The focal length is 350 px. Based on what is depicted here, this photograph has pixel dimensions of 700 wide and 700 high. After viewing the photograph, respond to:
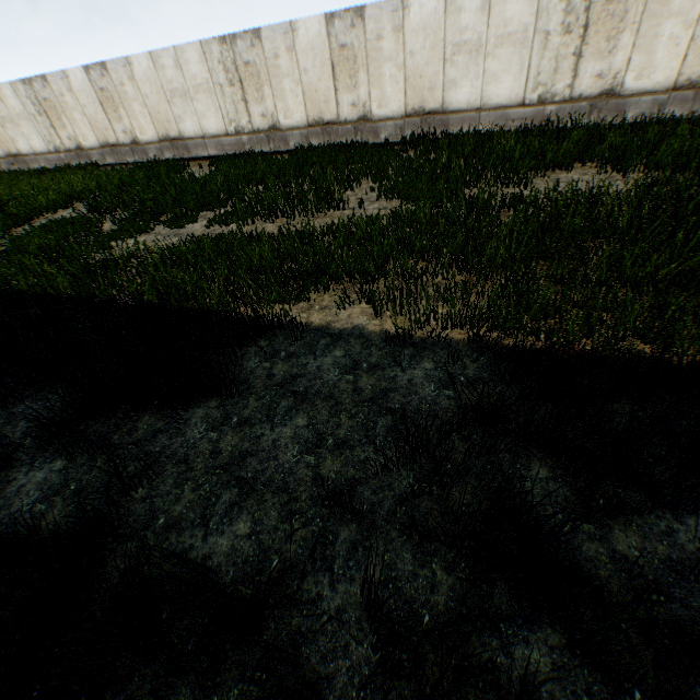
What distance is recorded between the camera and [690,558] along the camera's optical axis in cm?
208

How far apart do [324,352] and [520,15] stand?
1182 cm

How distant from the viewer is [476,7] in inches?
384

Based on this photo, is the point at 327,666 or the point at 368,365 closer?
the point at 327,666

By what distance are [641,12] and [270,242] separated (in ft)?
37.4

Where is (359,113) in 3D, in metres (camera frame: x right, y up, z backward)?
(0.33, 8.34, -12.32)

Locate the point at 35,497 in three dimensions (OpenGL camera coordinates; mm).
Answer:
(-2673, -1250, -2975)

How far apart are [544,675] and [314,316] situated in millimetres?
3813

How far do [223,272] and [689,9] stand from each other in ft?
42.5

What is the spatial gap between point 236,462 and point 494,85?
13.0 m

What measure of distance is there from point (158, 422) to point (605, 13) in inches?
547

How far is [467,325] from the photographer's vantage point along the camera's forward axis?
407 cm

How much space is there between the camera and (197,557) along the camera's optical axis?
7.97 feet

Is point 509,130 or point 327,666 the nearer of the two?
point 327,666

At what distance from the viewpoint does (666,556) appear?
2.10 m

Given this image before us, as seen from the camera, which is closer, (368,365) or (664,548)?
(664,548)

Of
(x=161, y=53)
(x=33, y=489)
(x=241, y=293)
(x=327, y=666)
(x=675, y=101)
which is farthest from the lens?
(x=161, y=53)

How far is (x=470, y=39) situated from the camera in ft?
33.5

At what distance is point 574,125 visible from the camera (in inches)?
395

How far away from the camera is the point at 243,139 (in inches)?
560

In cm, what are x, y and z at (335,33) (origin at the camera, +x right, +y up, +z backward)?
(-47, 1008, -1114)

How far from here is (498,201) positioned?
705cm

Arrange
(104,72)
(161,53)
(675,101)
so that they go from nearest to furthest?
(675,101) → (161,53) → (104,72)
